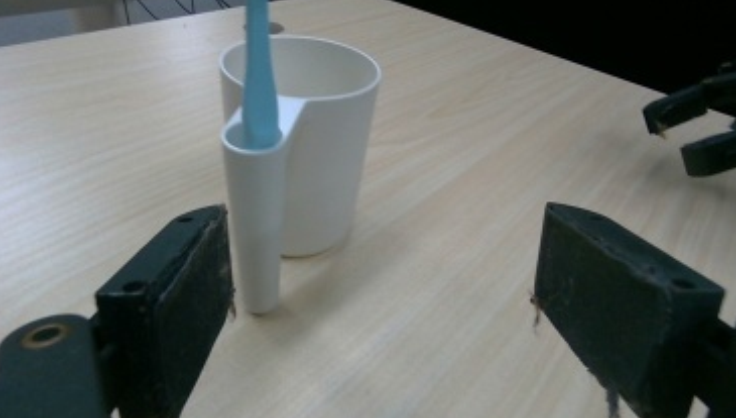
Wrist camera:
Along the viewing direction, how far away is the spot at pixel (247, 106)? [millimetres] I'd say 133 mm.
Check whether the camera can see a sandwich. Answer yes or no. No
What's the distance from my viewpoint to the cup? [millimetres] Looks like 189 mm.
What's the depth of the spot at pixel (17, 190) in this frame? [millimetres] I'd say 249 mm.
Where in the image do you see the toothbrush, and how far from the camera (in millimetres)? (259, 47), 123 mm
